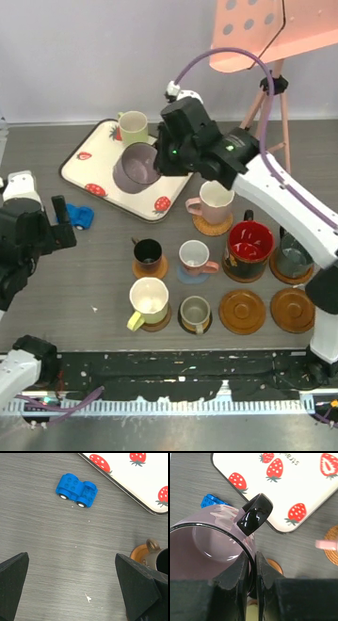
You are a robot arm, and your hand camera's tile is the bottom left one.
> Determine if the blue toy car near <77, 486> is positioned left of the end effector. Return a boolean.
false
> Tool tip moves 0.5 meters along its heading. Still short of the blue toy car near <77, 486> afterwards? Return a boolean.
false
